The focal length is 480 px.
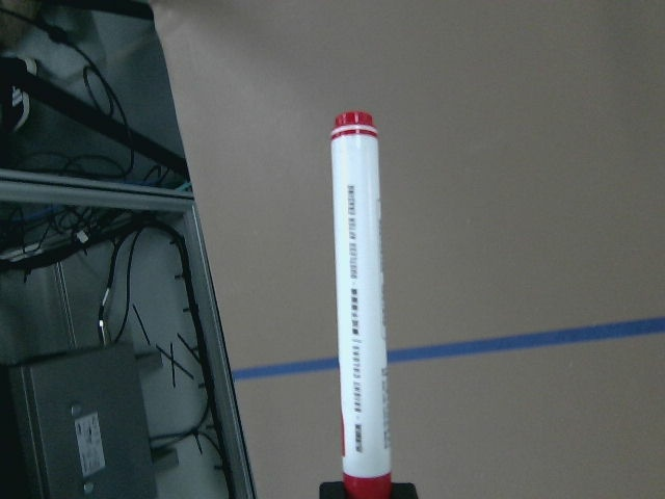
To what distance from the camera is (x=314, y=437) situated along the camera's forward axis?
1.366ft

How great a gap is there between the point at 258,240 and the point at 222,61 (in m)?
0.166

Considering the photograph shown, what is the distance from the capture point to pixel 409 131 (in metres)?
0.368

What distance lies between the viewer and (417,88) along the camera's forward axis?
14.33 inches

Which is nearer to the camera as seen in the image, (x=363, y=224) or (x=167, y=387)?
(x=363, y=224)

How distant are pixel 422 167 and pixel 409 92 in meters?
0.059

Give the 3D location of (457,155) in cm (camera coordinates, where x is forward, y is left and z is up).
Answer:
(35.4, -9.2, 7.1)

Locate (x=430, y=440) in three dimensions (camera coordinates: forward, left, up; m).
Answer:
(0.374, -0.076, -0.146)

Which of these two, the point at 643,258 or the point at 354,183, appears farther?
the point at 643,258

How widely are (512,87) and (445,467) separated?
0.285m

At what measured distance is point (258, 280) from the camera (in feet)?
1.420

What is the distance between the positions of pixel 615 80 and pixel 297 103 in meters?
0.234

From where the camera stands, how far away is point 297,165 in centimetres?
41.0

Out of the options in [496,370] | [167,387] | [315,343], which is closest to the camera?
[496,370]

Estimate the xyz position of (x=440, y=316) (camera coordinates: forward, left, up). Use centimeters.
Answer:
(36.6, -8.1, -4.9)

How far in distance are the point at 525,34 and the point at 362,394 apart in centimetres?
29.9

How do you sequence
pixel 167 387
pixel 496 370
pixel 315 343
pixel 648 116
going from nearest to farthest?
pixel 648 116 → pixel 496 370 → pixel 315 343 → pixel 167 387

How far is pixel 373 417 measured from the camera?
0.135m

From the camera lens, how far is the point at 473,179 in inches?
13.78

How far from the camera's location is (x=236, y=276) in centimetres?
44.3

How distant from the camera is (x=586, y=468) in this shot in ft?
1.079

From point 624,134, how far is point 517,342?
15.5 centimetres
